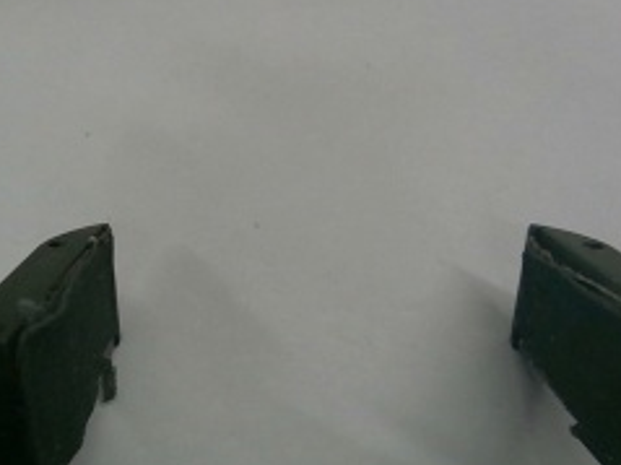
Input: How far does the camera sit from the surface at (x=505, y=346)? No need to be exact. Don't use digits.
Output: Eleven centimetres
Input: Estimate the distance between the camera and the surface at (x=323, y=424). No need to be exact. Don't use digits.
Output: Ten centimetres
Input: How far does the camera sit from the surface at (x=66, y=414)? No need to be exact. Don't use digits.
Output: Seven centimetres
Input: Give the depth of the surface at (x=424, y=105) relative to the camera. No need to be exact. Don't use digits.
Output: Fourteen centimetres
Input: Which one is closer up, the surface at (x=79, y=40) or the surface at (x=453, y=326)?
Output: The surface at (x=453, y=326)
